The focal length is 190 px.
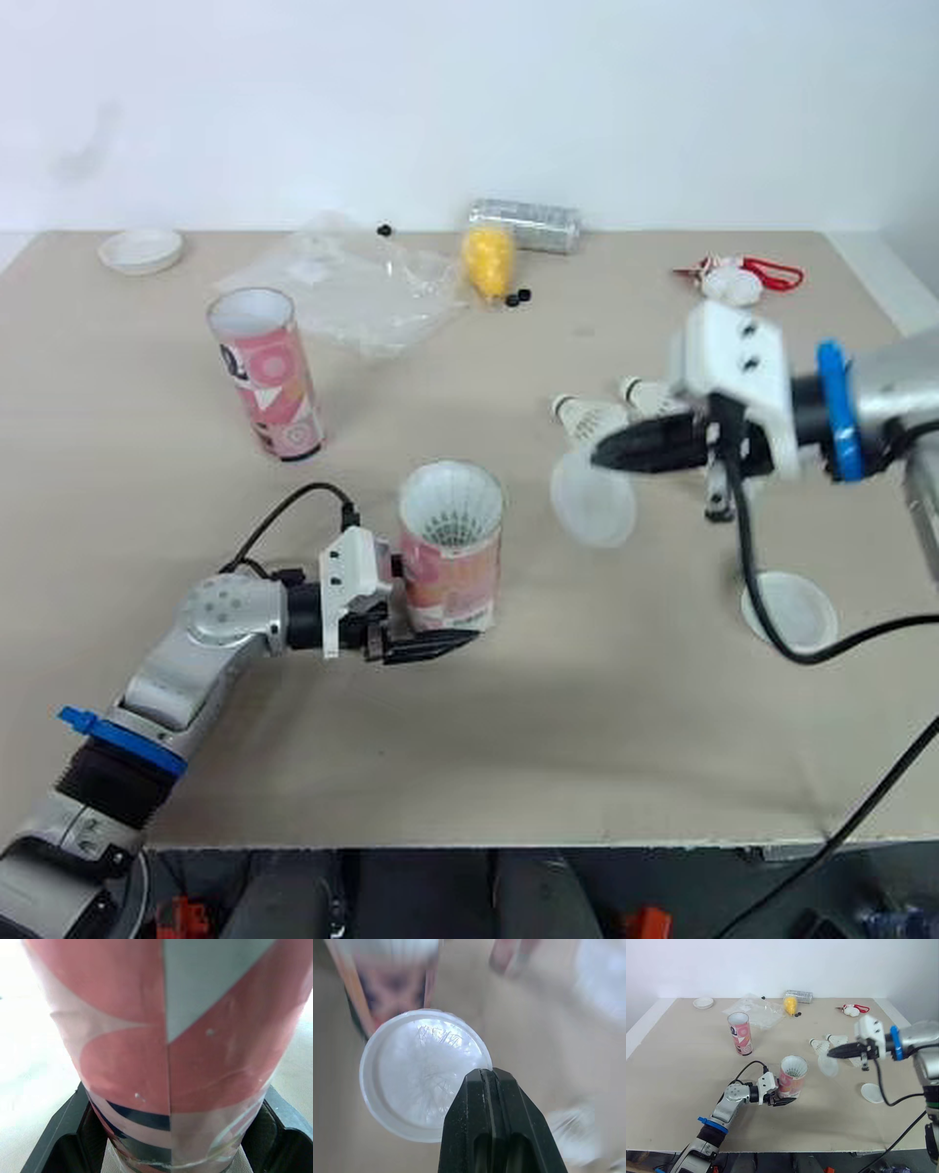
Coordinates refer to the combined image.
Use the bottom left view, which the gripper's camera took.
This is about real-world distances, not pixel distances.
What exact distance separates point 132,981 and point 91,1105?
4.6 centimetres

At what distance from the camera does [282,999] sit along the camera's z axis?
0.045 m

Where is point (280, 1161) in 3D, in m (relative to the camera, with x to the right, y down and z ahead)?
(0.040, 0.034, 0.062)

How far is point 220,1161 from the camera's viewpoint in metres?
0.066

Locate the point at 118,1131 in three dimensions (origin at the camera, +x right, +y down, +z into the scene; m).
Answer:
(-0.012, 0.024, 0.061)

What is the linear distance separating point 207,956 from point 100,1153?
0.071m

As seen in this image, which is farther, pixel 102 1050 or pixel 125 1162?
pixel 125 1162

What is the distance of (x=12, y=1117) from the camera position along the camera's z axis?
101mm

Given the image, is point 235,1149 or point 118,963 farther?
point 235,1149

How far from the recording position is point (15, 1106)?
105 mm

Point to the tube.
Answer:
(166, 1046)

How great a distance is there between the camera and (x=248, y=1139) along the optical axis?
0.070m

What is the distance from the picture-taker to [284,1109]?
6.2 centimetres

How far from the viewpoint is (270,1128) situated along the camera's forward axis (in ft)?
0.200

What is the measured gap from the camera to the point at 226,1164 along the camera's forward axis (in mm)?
71

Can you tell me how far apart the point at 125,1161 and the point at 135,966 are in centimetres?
6.6
